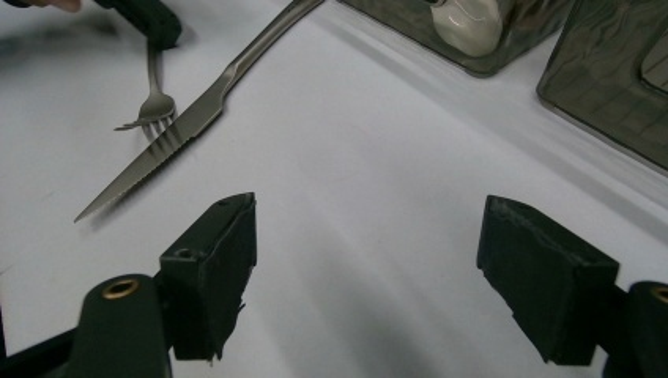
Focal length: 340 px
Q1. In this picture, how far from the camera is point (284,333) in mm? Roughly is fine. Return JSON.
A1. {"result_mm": 131}

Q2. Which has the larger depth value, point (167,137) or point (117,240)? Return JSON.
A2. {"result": "point (167,137)"}

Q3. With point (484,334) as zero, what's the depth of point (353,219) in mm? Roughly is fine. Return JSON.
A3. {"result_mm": 34}

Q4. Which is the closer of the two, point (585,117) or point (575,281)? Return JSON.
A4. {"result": "point (575,281)"}

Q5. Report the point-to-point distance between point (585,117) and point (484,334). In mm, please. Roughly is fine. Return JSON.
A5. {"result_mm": 115}

